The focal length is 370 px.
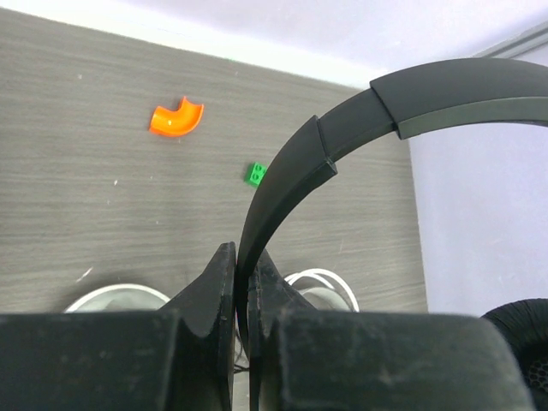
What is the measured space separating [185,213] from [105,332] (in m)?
0.51

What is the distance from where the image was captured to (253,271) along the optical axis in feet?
0.36

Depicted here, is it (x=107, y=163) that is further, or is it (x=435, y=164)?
(x=435, y=164)

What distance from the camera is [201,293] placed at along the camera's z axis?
0.09m

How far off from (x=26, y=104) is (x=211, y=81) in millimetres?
264

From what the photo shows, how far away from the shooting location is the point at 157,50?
53.4 cm

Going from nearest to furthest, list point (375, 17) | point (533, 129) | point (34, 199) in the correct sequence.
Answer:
point (34, 199) → point (375, 17) → point (533, 129)

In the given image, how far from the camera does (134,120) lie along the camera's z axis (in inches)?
19.70

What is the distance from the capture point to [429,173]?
0.84 meters

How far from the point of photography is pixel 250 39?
0.61m

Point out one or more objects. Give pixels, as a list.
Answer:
- green block (255, 174)

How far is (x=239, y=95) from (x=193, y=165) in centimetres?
15.1

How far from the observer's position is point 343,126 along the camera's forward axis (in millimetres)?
95

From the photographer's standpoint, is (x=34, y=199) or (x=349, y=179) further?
(x=349, y=179)

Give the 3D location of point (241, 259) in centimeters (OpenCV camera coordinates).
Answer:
(-1.0, 1.6, 11.1)

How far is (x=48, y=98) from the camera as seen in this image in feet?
1.45

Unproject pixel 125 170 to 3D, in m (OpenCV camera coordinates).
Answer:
(-0.200, -0.047, 0.484)

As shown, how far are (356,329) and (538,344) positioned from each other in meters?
0.17
